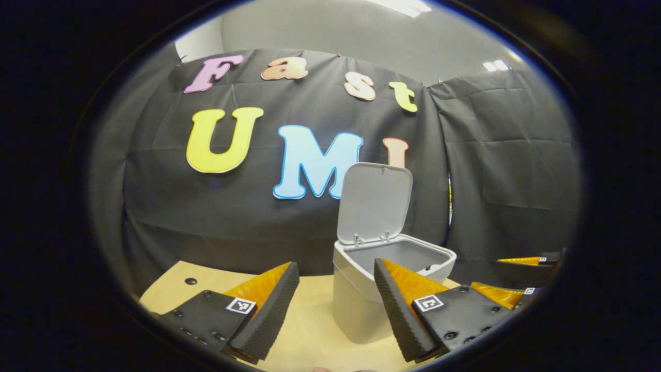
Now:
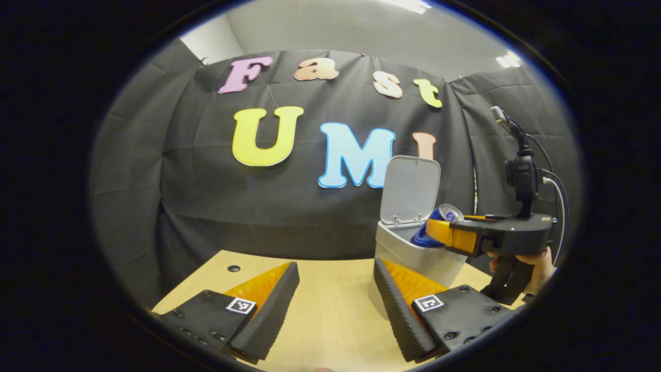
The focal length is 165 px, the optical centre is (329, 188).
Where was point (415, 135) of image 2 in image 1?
[385, 141]
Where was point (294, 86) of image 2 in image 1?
[259, 85]
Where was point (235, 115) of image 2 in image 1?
[194, 117]
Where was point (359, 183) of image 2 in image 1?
[319, 194]
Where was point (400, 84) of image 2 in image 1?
[374, 86]
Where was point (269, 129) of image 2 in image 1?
[225, 132]
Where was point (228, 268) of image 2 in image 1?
[186, 281]
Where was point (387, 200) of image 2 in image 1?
[345, 215]
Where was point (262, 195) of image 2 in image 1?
[214, 205]
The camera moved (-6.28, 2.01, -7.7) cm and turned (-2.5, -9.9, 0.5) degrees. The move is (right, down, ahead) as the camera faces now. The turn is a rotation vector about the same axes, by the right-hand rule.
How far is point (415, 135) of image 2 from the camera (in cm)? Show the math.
In image 1: (385, 141)
Lens distortion: too large to triangulate
Depth by eye ≈ 85.7 cm
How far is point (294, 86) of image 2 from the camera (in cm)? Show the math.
In image 1: (259, 85)
Lens distortion: too large to triangulate
Depth by eye ≈ 76.2 cm
